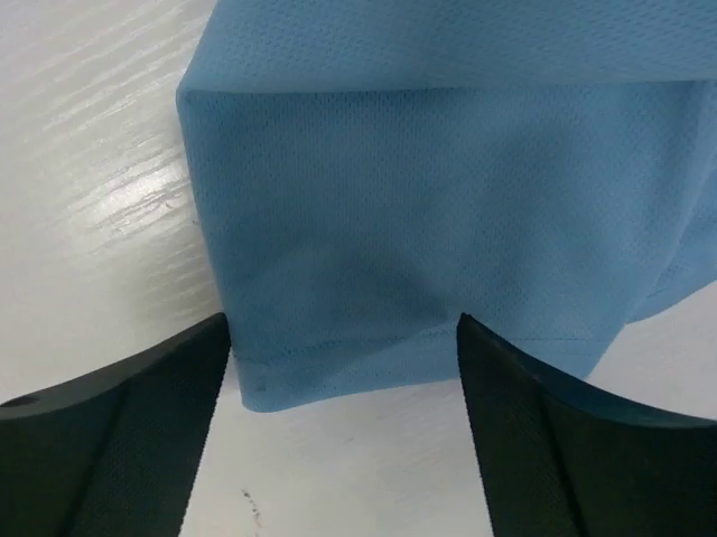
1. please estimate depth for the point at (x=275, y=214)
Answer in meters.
0.13 meters
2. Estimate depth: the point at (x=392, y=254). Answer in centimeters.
14 centimeters
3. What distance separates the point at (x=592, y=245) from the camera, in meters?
0.14 meters
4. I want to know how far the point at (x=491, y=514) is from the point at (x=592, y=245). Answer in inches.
3 inches
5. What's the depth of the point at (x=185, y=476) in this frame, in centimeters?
11 centimeters
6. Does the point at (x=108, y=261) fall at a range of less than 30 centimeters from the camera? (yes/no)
yes
